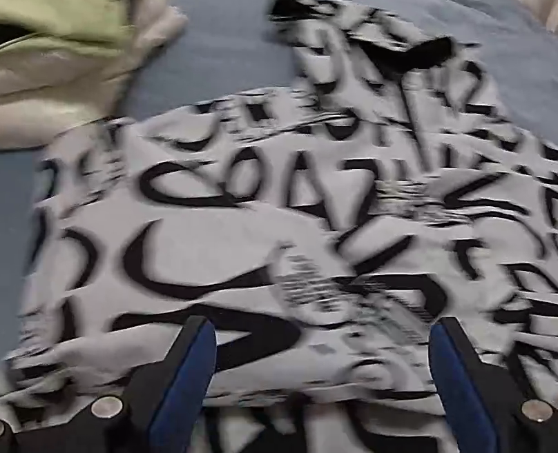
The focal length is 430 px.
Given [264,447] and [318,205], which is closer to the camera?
[264,447]

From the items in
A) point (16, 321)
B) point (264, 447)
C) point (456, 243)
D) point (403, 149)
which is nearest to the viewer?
point (264, 447)

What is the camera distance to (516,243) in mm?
305

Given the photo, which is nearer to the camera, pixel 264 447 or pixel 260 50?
pixel 264 447

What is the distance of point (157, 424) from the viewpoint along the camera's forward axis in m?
0.076

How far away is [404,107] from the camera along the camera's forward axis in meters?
0.422

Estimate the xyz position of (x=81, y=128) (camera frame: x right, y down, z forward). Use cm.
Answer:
(-17.7, -8.5, 34.2)

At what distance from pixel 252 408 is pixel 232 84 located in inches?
12.95

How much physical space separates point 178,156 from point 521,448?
1.021 ft

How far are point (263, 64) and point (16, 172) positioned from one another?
0.289 metres

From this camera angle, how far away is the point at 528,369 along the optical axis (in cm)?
23.1

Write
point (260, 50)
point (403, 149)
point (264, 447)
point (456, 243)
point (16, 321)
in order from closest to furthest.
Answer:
point (264, 447) < point (16, 321) < point (456, 243) < point (403, 149) < point (260, 50)

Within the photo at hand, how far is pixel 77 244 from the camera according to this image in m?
0.256

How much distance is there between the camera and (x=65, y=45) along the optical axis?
0.308 meters

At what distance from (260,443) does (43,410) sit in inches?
4.57

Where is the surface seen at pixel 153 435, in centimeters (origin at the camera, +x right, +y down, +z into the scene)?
(-2.5, 4.0, 7.3)

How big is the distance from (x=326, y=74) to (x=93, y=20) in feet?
0.768

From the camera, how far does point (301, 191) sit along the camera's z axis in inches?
12.76

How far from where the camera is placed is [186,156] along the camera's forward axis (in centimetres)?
33.0

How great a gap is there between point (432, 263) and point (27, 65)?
377mm

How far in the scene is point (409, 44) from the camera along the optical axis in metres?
0.484

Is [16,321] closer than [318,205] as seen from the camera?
Yes

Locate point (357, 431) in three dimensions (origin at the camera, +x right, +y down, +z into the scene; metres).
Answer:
(0.039, 0.108, 0.202)
